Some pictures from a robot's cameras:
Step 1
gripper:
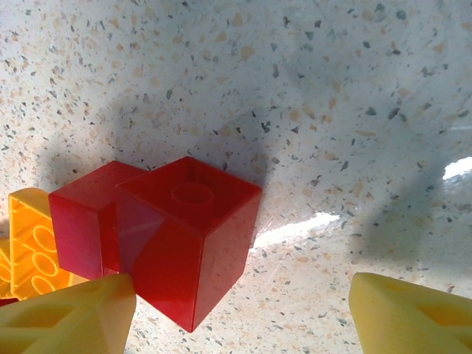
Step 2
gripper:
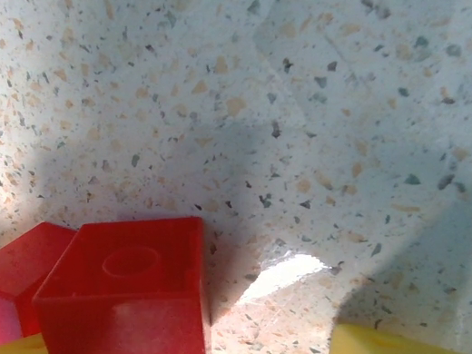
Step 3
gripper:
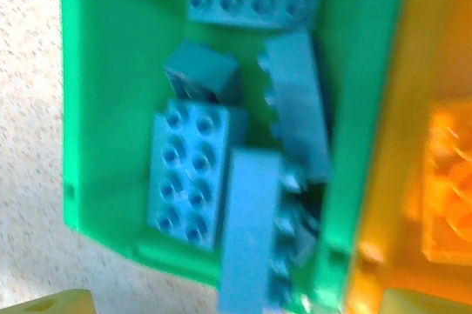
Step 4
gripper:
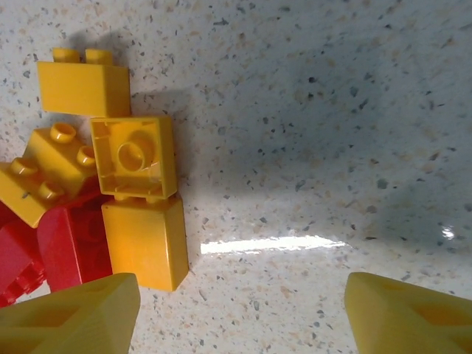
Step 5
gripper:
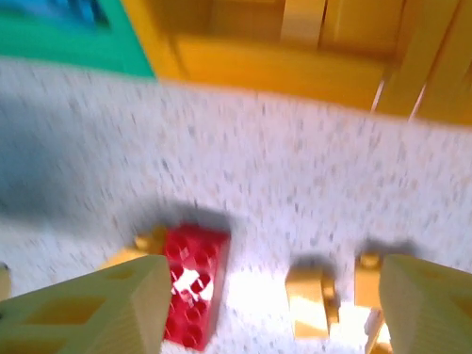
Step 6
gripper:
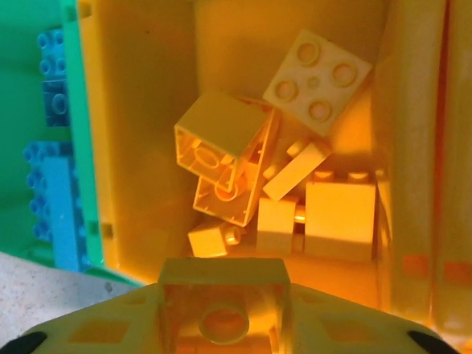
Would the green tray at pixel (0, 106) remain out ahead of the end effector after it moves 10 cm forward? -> yes
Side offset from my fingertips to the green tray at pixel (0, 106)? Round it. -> Approximately 15 cm left.
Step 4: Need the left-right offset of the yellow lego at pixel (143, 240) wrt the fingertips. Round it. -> My estimate is 4 cm left.
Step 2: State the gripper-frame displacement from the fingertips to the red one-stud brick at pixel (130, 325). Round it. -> It needs 1 cm left, 2 cm up and 2 cm back.
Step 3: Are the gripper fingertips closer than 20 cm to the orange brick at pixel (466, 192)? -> yes
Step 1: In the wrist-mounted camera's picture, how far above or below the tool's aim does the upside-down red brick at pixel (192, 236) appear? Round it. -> That's 3 cm up, gripper frame.
